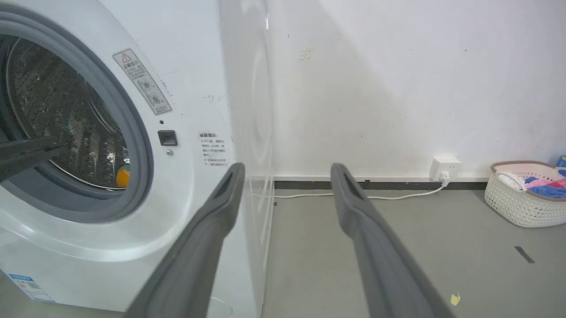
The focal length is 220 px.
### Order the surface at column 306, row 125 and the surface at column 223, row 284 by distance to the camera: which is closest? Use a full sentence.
Of the surface at column 306, row 125 and the surface at column 223, row 284, the shallower in depth is the surface at column 223, row 284.

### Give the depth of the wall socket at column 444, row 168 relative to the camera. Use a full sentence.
The distance between the camera and the wall socket at column 444, row 168 comes out to 32.5 in.

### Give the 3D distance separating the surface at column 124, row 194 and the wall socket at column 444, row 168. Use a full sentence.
A string stretched from the surface at column 124, row 194 to the wall socket at column 444, row 168 would measure 39.6 in.

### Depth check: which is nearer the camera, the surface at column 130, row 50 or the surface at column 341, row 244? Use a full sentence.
Looking at the surface at column 130, row 50 and the surface at column 341, row 244, what sits nearer the lens is the surface at column 130, row 50.

